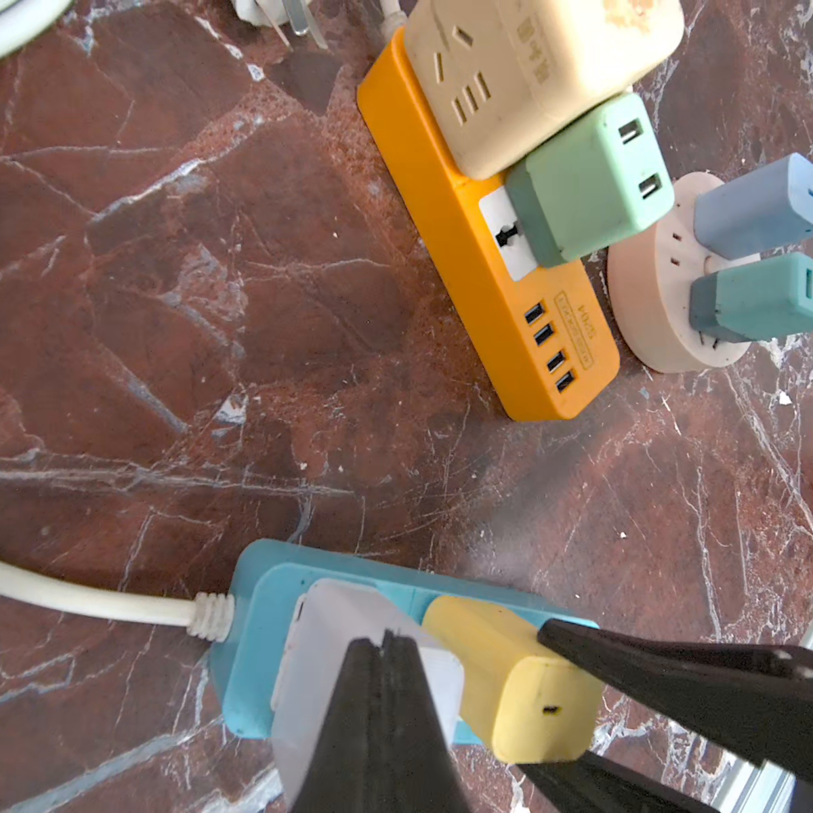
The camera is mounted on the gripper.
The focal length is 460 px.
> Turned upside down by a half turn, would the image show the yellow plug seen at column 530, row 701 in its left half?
yes
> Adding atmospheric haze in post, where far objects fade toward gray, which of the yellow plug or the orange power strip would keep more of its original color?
the yellow plug
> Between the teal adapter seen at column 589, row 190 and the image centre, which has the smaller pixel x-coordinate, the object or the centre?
the centre
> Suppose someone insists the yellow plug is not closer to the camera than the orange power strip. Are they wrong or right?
wrong
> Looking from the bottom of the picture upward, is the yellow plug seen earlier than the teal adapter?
yes
